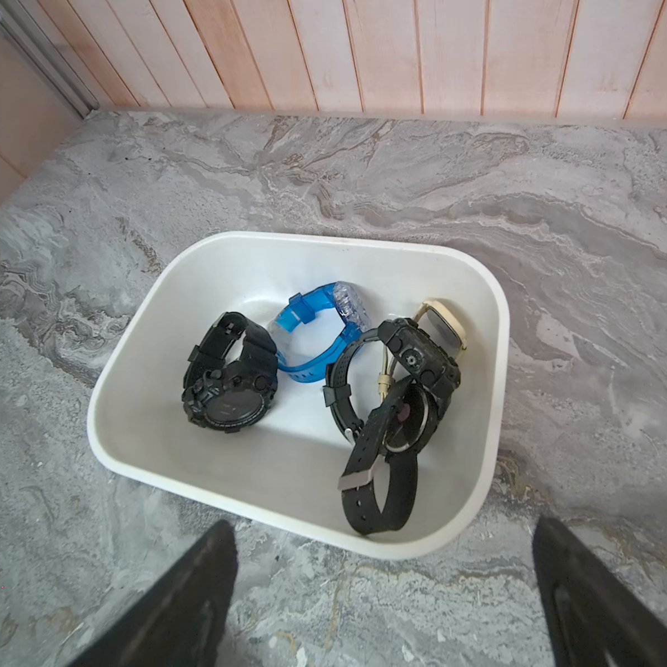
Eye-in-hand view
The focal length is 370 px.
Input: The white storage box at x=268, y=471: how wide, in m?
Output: 0.165
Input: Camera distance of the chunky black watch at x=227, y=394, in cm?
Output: 24.0
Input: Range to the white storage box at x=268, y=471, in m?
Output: 0.253
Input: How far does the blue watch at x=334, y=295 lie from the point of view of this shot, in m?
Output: 0.271
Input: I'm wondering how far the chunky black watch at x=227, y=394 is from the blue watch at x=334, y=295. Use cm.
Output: 9.4
